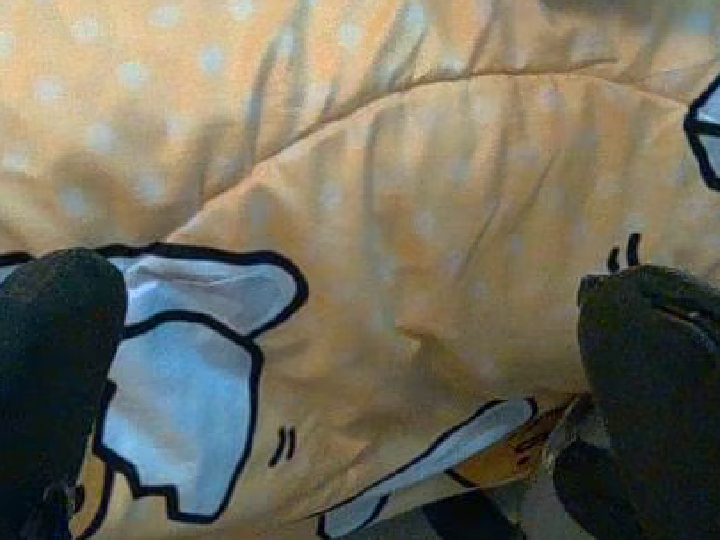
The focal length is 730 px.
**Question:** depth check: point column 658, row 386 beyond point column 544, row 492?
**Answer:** nope

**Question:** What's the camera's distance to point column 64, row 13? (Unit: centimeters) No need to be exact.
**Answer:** 26

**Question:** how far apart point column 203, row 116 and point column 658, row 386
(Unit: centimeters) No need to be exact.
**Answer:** 21

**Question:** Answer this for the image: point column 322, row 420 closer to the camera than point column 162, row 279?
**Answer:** nope

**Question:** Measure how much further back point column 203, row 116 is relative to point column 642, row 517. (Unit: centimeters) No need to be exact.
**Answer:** 18

